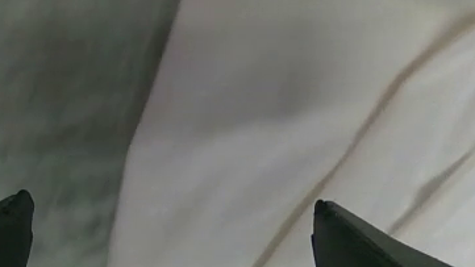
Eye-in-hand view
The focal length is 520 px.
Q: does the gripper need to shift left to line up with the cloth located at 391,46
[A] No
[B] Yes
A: A
